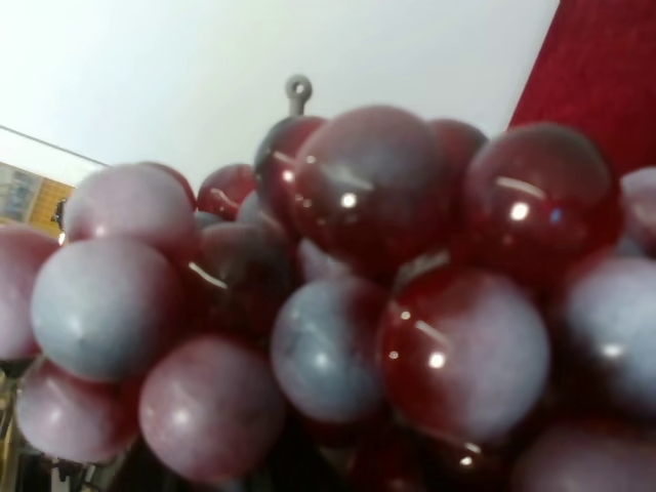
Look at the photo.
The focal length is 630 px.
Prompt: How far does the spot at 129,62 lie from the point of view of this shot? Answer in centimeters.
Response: Somewhere near 59.8 cm.

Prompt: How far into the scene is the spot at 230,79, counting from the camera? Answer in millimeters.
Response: 602 mm.

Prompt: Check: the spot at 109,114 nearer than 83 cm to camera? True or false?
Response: True.

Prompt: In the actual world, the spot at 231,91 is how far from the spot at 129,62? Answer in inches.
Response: 3.8 in or so.

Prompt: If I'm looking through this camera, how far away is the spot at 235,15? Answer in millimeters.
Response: Approximately 556 mm.

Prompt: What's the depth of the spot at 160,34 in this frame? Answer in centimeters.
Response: Approximately 56.9 cm.

